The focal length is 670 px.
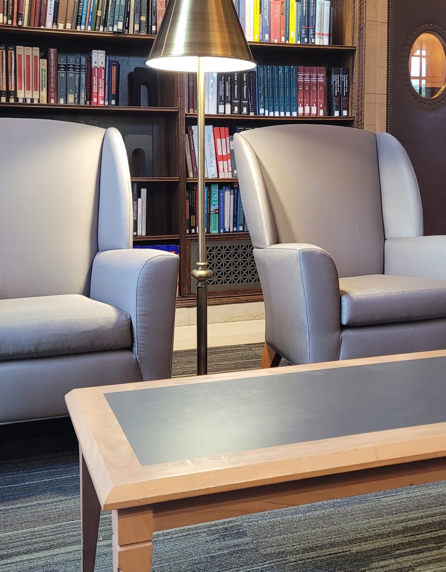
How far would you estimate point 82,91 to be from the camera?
11.1 feet

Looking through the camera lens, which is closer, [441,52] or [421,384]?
[421,384]

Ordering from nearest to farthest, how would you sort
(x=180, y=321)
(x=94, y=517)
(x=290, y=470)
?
(x=290, y=470)
(x=94, y=517)
(x=180, y=321)

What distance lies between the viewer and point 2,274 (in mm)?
2212

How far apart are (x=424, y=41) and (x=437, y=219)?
3.91ft

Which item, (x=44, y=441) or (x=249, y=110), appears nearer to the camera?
(x=44, y=441)

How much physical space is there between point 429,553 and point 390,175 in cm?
169

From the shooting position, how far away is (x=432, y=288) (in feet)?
7.21

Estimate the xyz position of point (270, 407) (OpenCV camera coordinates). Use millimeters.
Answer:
(85, 219, 1229)

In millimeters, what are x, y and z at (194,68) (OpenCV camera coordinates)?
(-97, -744, 2247)

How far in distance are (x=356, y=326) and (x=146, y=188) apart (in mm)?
1955

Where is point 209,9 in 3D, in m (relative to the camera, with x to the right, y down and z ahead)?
(-0.04, -0.84, 1.98)

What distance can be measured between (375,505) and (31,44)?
2.86 m

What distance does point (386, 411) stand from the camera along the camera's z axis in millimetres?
1199

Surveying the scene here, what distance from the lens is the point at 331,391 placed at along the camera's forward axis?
4.35ft

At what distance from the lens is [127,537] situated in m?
0.90

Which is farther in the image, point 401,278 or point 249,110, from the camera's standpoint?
point 249,110

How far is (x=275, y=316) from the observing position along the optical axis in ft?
7.65

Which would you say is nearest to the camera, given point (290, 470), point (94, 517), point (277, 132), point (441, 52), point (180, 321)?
point (290, 470)

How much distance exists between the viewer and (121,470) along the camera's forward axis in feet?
3.13

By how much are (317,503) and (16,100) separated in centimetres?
250

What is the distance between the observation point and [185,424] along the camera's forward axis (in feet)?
3.75

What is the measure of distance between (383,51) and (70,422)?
3.12 metres
